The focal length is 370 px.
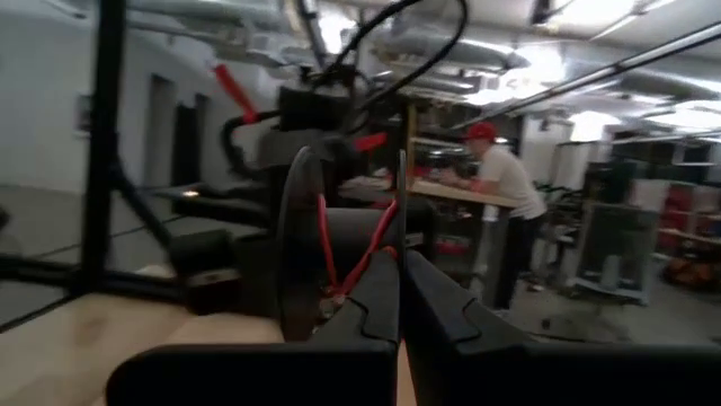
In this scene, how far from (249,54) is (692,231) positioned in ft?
19.907

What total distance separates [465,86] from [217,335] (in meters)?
5.017

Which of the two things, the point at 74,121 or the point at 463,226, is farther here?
the point at 74,121

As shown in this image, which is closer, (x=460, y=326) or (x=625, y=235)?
(x=460, y=326)

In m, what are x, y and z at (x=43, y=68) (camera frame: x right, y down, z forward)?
(-3.701, -1.572, 4.161)

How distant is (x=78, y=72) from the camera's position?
443.0 cm

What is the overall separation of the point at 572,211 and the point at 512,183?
4.623 ft

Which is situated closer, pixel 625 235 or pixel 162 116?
pixel 625 235

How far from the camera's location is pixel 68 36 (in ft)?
14.193

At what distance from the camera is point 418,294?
76 millimetres

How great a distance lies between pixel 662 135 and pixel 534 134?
5.067 ft

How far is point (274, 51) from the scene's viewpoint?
4760 millimetres

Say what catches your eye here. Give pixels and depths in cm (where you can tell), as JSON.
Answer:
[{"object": "person", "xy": [503, 179], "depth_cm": 261.3}, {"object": "black round disc", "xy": [301, 244]}]

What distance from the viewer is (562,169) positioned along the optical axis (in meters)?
4.588

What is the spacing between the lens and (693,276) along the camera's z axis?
4326 mm

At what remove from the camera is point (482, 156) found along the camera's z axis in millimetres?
2717

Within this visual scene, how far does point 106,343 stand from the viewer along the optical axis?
1.648ft

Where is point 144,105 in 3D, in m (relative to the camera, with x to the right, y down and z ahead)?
(-2.932, -1.325, 4.834)
